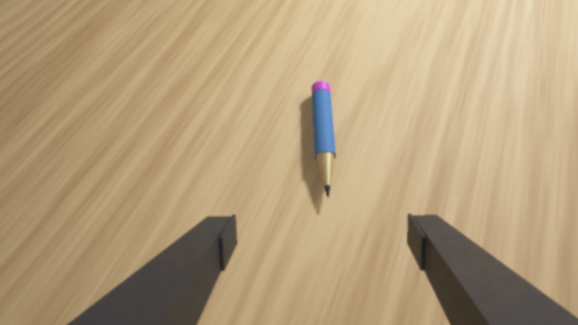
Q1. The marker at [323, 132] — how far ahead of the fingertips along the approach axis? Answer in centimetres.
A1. 13.7 centimetres.

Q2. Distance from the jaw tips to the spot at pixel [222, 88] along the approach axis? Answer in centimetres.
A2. 18.5 centimetres.

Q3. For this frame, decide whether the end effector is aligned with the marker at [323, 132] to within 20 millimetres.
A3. Yes.

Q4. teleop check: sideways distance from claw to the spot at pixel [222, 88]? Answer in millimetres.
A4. Left by 76 millimetres.

